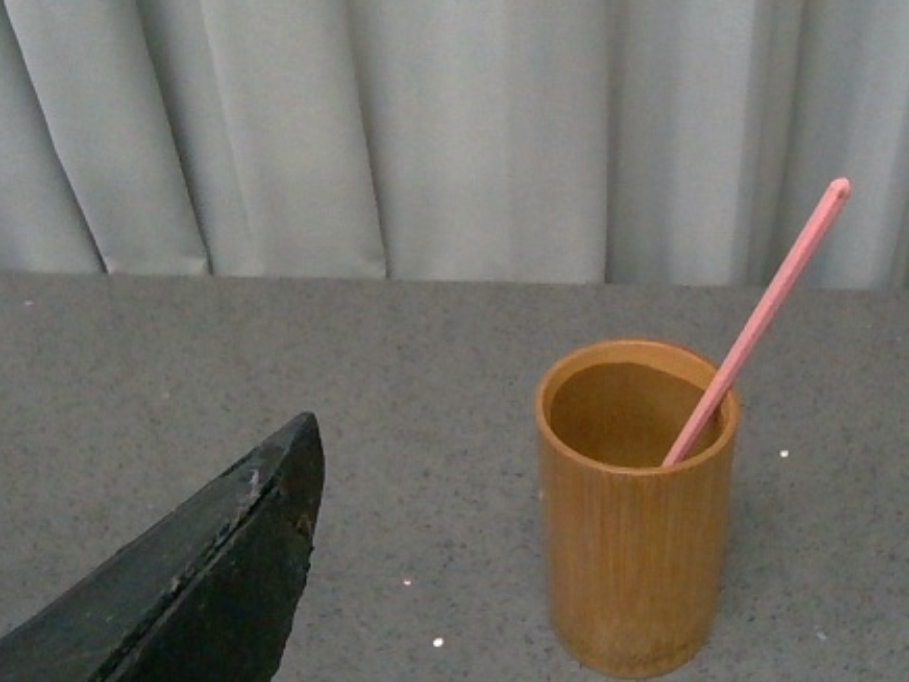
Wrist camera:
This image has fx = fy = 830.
Is the pink chopstick located at (837, 192) to the gripper's left or to its right? -> Easy: right.
What is the depth gap between the gripper fingertips and the pink chopstick located at (837, 192), along the approach direction only, in cm? -> Roughly 18.9 centimetres ahead of the tips.
